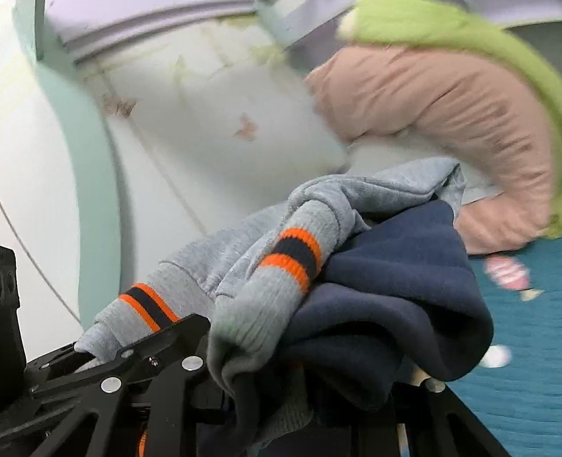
### Depth comparison between the spot at (100, 307) and the spot at (451, 284): which is farther?
I'd go with the spot at (100, 307).

### Where along the depth axis is the spot at (174, 29), counting from the camera?
It's roughly 62.8 cm from the lens.

### Between the spot at (50, 257) and the spot at (215, 105), which is nearer the lens?
The spot at (50, 257).

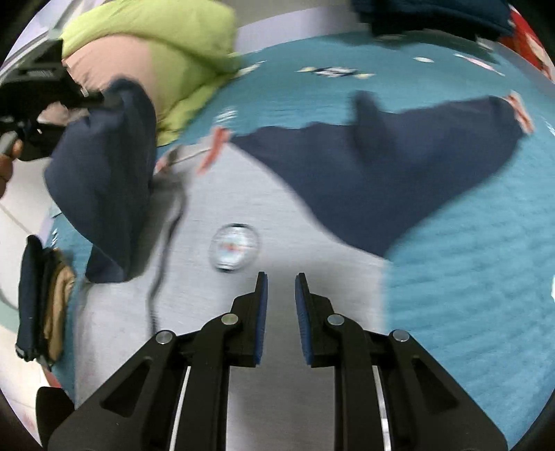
### Depth comparison between the spot at (238, 226) and the spot at (335, 87): which is farther?
I'd go with the spot at (335, 87).

### Where along the depth axis is the spot at (421, 200), counting from the camera?
It's roughly 17.0 cm from the lens.

### Between the spot at (405, 113) and the spot at (193, 103), which is nearer the lens?
The spot at (405, 113).

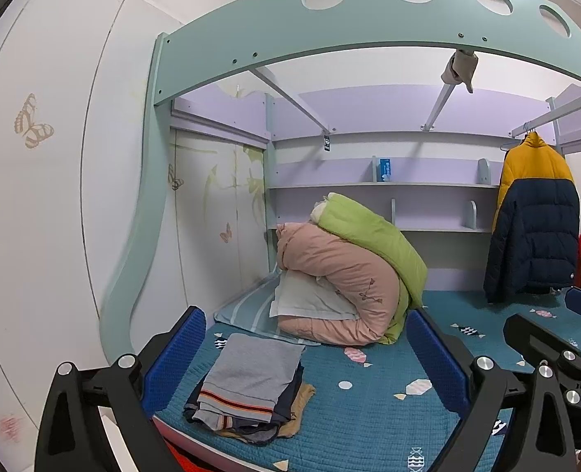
### Depth comparison between the spot at (366, 40) and the spot at (286, 243): which is farther?
I'd go with the spot at (286, 243).

### Where along the depth axis is the spot at (396, 67), counting from the camera?
It's roughly 113.2 cm from the lens.

### Between the spot at (281, 56) and the spot at (222, 289), which is nearer the lens?
The spot at (281, 56).

